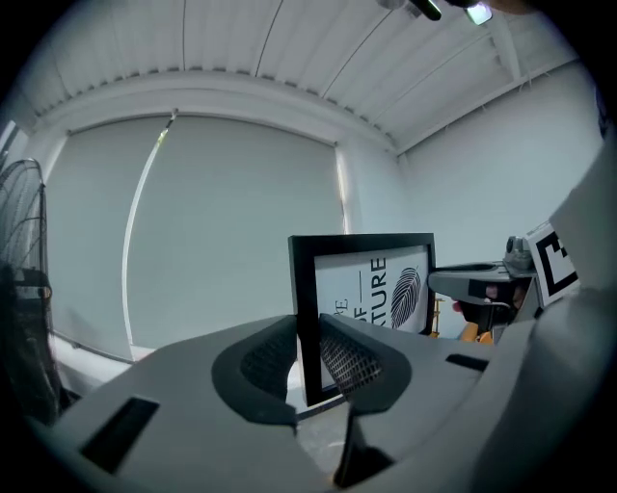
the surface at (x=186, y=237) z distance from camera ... 933 mm
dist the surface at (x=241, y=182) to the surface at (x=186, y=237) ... 654 mm
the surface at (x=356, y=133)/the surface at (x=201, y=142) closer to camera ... the surface at (x=201, y=142)
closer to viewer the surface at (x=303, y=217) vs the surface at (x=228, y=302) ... the surface at (x=228, y=302)
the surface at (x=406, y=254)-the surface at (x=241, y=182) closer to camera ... the surface at (x=406, y=254)
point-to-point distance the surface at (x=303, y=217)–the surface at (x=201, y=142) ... 1247 mm
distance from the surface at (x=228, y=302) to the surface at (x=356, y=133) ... 2556 mm
